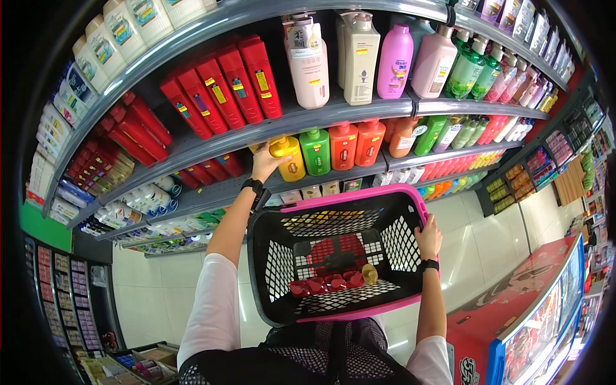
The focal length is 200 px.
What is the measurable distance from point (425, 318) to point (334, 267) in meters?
0.602

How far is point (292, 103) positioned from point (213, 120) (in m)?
0.190

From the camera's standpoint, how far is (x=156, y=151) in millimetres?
389

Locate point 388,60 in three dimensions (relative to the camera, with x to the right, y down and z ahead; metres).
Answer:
(0.166, -0.340, 0.371)

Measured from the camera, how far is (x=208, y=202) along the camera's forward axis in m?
0.755

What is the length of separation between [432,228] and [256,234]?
0.532 metres

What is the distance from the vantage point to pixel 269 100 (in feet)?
1.224

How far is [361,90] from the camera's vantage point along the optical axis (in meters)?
0.380

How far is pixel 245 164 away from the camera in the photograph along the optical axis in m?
0.776

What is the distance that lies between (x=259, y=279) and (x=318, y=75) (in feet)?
1.845

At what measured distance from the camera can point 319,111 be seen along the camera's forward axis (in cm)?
44.0

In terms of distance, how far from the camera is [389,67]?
384mm

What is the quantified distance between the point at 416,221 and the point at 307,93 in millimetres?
508

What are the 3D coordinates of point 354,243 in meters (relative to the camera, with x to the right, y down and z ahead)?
(0.172, 0.223, 0.969)

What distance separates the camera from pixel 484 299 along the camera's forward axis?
0.936m

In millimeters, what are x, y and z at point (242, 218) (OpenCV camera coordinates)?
(-175, 43, 415)

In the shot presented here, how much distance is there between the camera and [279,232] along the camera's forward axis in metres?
0.726
